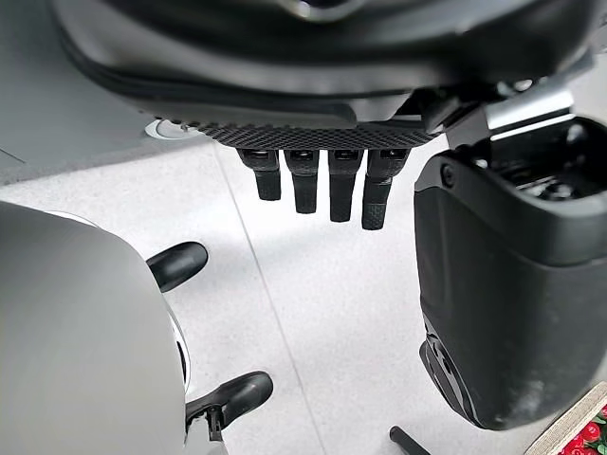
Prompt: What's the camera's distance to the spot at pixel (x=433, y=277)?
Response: That's 0.089 m.

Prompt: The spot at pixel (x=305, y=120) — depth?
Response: Depth: 0.066 m.

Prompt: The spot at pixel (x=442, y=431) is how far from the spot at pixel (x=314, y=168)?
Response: It's about 0.790 m.

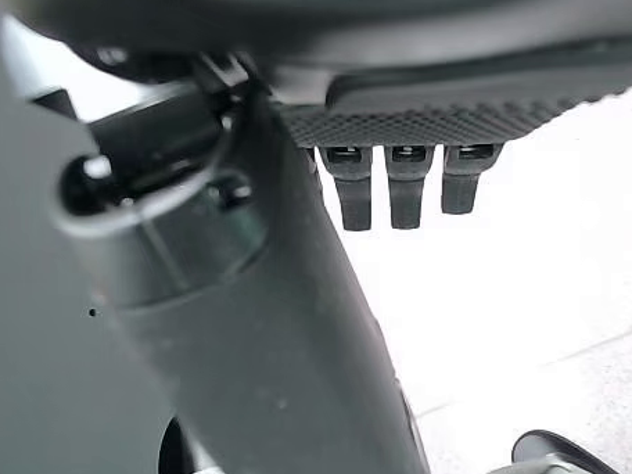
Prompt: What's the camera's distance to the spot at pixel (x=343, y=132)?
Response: That's 0.080 m.

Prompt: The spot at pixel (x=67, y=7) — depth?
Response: Depth: 0.050 m.

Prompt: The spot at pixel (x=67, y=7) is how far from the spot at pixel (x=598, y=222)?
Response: It's about 0.585 m.

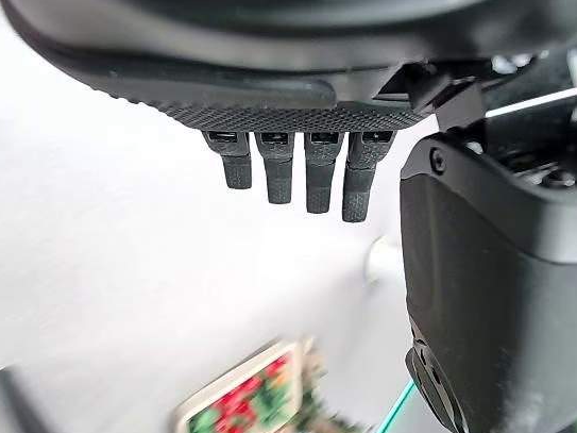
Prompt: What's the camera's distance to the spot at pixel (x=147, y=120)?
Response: That's 0.651 m.

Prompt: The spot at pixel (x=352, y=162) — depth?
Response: Depth: 0.133 m.

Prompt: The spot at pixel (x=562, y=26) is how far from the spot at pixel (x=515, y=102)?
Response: It's about 0.013 m.

